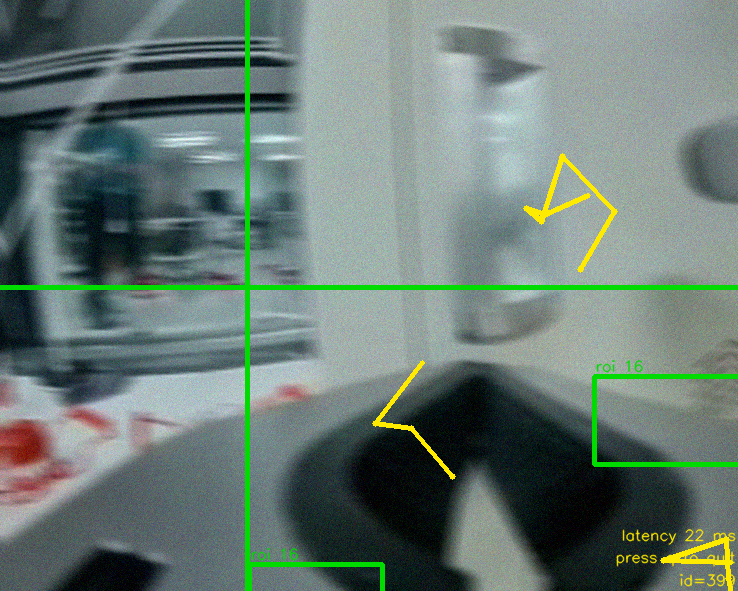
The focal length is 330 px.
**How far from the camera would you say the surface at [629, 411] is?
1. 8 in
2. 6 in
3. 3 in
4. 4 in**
3

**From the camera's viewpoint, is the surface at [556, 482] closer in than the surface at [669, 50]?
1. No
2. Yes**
2

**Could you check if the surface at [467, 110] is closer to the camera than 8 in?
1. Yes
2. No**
1

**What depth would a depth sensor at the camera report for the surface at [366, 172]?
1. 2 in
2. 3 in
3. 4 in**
3

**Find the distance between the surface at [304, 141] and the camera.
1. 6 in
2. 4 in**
2

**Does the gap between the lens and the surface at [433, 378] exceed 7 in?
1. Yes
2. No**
2

